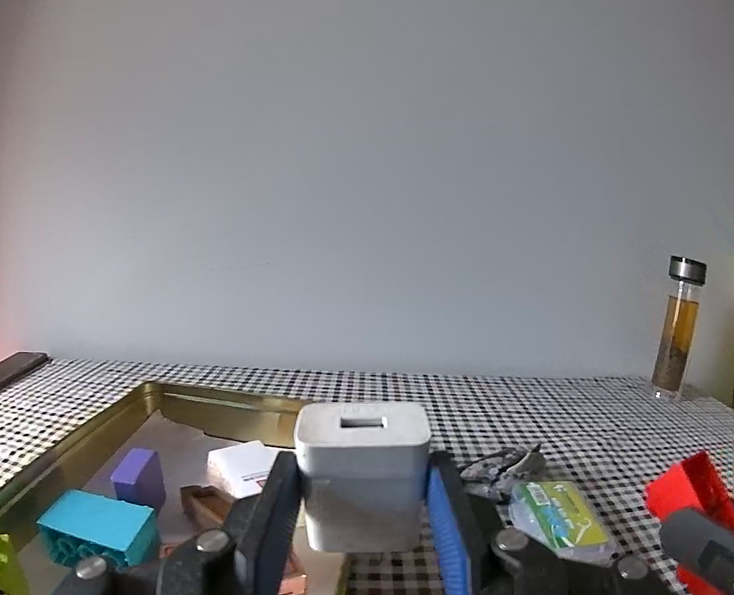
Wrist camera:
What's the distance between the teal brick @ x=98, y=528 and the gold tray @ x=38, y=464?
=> 7.1 cm
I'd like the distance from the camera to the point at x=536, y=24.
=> 48.6 cm
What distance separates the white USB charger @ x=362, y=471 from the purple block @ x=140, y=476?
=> 17.2 cm
